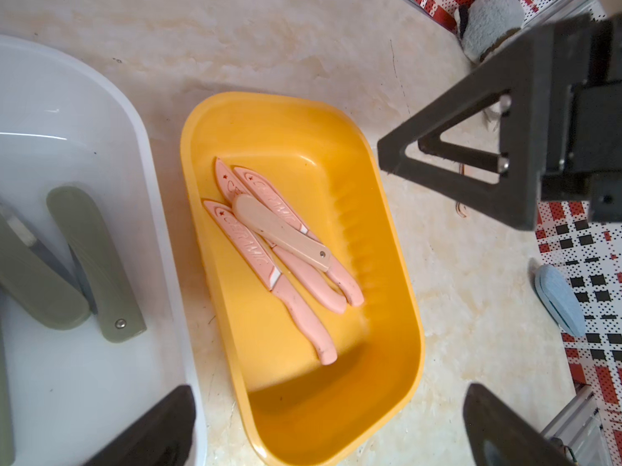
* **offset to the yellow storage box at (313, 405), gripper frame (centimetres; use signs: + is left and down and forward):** [+1, +14, +9]
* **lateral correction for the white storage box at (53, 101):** left
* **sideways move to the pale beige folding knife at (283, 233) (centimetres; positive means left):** +4
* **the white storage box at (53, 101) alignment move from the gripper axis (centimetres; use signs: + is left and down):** [+16, -8]
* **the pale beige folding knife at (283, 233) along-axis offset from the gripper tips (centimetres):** 16
